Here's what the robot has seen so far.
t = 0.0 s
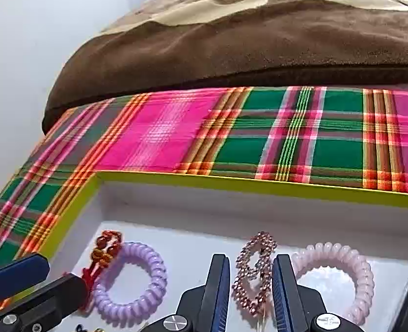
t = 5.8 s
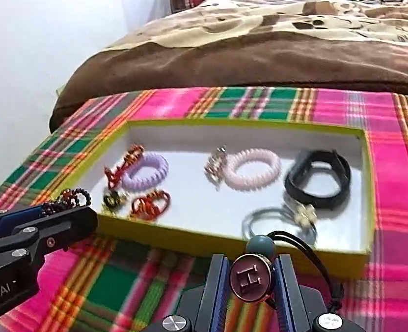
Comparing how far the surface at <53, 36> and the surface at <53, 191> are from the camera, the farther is the surface at <53, 36>.
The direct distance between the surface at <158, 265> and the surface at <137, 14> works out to 239.5 centimeters.
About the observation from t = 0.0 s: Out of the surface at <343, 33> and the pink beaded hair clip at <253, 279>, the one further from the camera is the surface at <343, 33>.
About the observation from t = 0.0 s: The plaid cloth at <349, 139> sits 21.4 centimeters from the camera.
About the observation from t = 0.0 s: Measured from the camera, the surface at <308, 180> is 19.6 centimeters away.
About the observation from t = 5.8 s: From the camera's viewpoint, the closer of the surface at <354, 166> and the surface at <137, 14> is the surface at <354, 166>.
